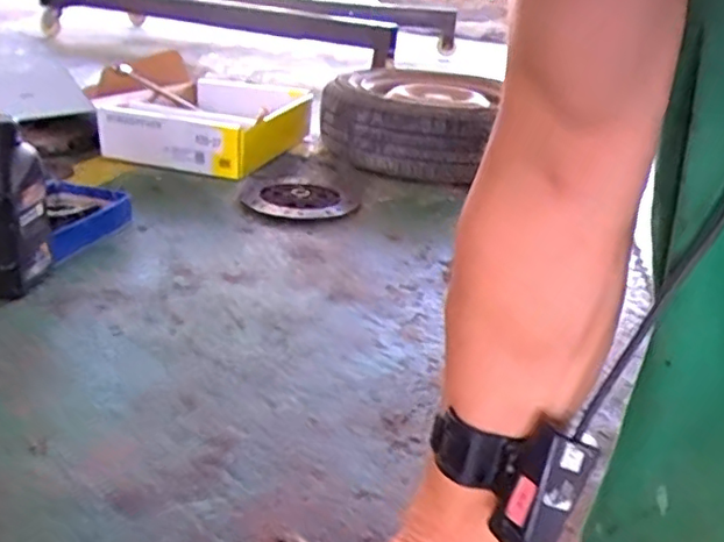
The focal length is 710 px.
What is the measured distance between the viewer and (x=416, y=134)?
153.0 cm

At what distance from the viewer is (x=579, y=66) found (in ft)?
1.084

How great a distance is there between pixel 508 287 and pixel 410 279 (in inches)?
28.61

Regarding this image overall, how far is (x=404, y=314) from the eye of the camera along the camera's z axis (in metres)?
1.000

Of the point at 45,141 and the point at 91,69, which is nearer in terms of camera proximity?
the point at 45,141

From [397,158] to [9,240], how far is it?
2.757 feet

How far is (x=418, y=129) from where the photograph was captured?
153.5 centimetres

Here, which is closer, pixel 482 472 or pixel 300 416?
pixel 482 472

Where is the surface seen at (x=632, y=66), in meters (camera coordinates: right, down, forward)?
(0.129, -0.097, 0.337)

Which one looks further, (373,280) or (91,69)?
(91,69)

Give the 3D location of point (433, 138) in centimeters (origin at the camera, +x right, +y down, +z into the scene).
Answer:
(15.4, -28.4, 151.9)

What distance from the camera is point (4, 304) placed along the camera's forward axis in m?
0.894

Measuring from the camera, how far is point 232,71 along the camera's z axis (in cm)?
279.5

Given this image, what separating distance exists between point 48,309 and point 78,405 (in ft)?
0.733

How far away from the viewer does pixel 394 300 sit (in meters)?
1.028

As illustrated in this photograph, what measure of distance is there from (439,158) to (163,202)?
2.007 ft

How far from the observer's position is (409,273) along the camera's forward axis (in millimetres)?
1120

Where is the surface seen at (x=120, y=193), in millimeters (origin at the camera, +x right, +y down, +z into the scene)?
(-407, -130, 1189)

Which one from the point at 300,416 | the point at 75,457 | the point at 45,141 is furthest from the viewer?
the point at 45,141

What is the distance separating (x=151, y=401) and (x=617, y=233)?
1.776ft

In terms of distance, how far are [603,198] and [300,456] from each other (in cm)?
43.3

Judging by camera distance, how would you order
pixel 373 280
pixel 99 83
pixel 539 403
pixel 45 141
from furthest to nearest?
pixel 99 83, pixel 45 141, pixel 373 280, pixel 539 403

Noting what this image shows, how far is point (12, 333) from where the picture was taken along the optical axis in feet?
2.743
